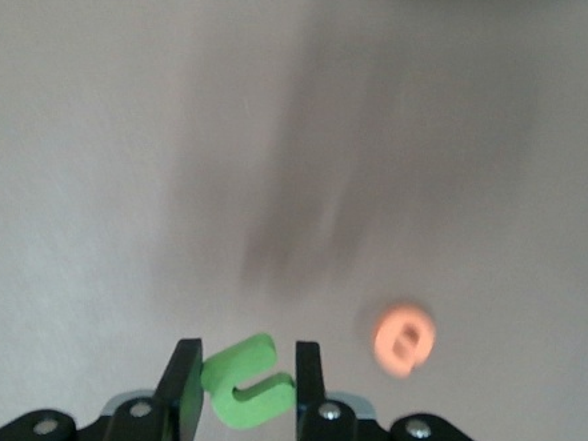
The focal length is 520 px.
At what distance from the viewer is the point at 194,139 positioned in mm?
207

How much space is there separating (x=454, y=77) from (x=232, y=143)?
0.316 feet

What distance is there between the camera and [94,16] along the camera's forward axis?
0.194m

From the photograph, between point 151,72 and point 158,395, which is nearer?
point 158,395

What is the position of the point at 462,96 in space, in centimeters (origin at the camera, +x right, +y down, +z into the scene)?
(7.1, -5.2, 21.5)

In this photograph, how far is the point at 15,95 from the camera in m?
0.196

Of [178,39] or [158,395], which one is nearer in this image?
[158,395]

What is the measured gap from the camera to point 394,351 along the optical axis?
0.228 metres

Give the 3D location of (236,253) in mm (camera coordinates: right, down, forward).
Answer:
(-24, 14, 217)

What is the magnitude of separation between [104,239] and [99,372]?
5.7 centimetres

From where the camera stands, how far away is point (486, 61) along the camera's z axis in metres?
0.213

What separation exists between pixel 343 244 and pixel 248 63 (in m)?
0.085

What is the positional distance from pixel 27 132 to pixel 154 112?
50 mm

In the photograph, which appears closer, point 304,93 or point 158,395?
point 158,395

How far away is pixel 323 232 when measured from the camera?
0.220m

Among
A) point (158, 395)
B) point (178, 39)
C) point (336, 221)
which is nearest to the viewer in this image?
point (158, 395)

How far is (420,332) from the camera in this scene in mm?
226

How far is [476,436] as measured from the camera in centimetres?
24.4

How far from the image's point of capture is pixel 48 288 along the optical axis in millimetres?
211

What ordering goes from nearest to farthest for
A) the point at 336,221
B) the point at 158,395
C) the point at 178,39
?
the point at 158,395, the point at 178,39, the point at 336,221

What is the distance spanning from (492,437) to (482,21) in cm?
18.6

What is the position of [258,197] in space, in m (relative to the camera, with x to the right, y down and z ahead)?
(-0.015, -0.010, 0.214)

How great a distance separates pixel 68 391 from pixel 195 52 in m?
0.151
